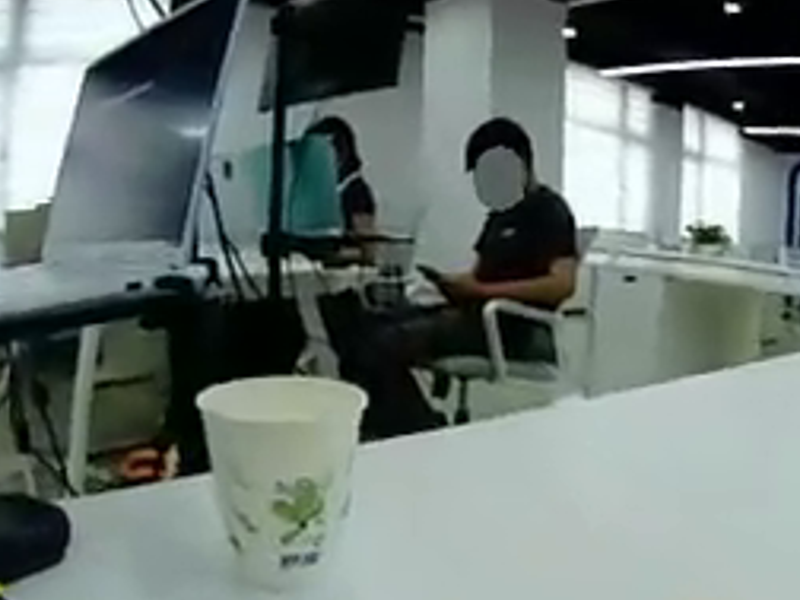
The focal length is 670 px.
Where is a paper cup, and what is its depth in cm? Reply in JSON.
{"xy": [284, 433], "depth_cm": 25.3}
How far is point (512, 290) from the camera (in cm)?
203.2
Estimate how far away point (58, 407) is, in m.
1.789
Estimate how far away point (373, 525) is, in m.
0.352
